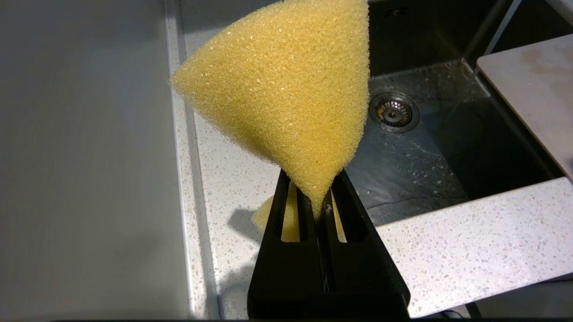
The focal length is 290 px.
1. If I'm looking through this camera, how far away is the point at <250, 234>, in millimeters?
Approx. 360 mm.
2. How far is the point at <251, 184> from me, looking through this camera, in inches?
Approx. 15.4 in.
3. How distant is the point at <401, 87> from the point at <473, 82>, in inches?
Approx. 6.9 in.
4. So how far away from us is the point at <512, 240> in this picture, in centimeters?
Approx. 32.7 cm.
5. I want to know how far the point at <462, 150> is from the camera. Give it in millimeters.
Approx. 634 mm.
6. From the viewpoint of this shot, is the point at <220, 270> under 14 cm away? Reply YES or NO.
NO.
